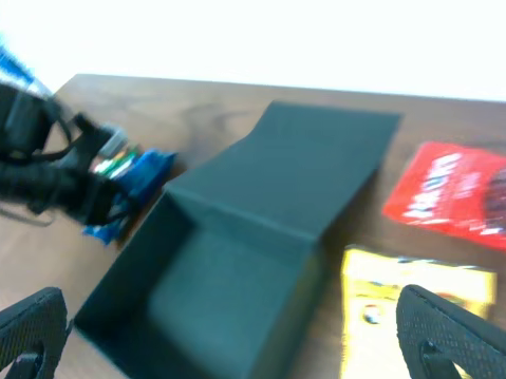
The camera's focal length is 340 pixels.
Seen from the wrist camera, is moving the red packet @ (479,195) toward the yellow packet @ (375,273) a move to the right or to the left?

Left

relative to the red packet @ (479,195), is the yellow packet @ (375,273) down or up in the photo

Down

